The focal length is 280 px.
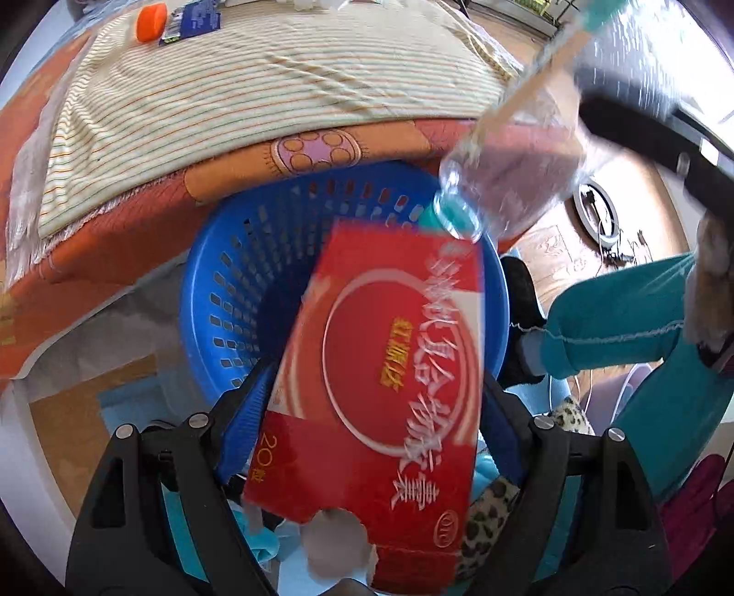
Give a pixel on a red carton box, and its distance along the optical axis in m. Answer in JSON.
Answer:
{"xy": [380, 394], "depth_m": 0.087}

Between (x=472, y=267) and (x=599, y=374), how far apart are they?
751mm

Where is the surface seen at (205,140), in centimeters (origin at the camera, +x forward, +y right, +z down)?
(13.1, -9.7, -8.9)

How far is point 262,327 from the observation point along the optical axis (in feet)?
1.068

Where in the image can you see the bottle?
(513, 183)

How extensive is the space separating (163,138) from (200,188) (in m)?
0.054

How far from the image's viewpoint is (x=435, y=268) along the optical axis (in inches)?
4.50

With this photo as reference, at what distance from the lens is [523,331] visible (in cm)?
39.5

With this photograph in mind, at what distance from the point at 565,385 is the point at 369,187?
0.565 m

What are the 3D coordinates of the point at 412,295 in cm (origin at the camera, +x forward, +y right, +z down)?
(10.7, 1.7, 0.2)

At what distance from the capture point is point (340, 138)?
0.516ft

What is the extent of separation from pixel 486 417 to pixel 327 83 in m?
0.217

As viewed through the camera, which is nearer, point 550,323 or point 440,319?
point 440,319

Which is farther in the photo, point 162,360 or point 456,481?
point 162,360

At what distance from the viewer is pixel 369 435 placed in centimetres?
7.9

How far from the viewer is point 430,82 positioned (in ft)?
0.631

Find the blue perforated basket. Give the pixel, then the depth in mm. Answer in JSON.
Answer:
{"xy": [229, 274], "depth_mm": 229}

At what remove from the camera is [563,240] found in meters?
0.624

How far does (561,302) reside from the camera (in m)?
0.340

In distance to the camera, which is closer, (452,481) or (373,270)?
(452,481)
